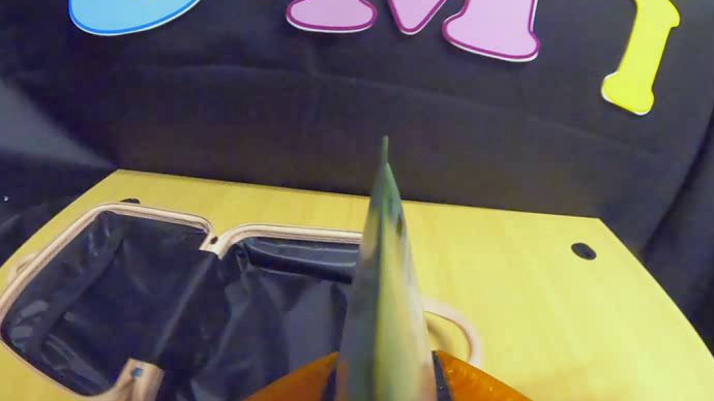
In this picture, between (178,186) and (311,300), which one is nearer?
(311,300)

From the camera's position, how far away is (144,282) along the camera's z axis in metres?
0.308

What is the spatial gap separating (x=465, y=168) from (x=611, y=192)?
34.5 cm

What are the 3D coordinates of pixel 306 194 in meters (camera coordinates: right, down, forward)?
(-0.095, -0.012, 0.622)

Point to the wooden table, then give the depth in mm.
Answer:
[606,340], 315 mm

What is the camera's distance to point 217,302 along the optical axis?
33.2 cm

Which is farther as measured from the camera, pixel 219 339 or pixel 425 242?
pixel 425 242

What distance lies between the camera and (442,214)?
0.596 meters

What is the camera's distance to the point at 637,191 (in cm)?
53.9

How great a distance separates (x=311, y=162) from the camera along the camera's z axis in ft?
1.824

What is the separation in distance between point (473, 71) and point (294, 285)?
410 mm

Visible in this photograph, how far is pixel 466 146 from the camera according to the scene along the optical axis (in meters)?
0.515

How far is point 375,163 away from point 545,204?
0.352 metres

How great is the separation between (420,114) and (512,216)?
0.312 m

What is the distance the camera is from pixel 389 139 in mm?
513

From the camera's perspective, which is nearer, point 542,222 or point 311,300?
point 311,300

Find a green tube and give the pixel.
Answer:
(384, 340)

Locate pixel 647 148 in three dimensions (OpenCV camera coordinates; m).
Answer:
(0.579, -0.123, 0.470)

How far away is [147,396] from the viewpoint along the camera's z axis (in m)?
0.185
